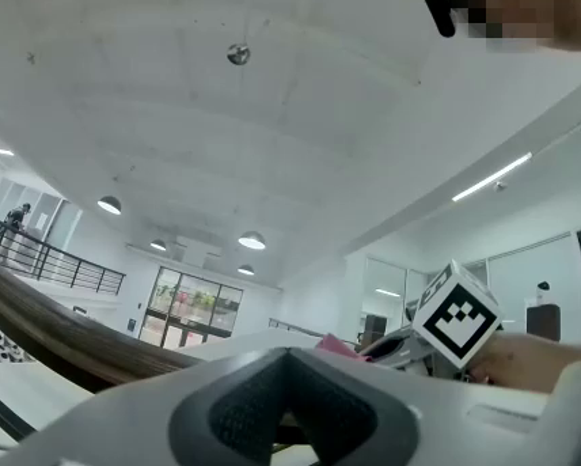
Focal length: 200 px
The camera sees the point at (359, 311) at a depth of 8.4 ft.
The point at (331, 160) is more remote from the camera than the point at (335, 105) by 2.4 ft.
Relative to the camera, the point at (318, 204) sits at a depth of 12.8 ft.
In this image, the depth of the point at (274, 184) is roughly 12.1 ft.
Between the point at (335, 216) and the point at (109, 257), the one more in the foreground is the point at (335, 216).
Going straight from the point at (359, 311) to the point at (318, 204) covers 7.0 ft.
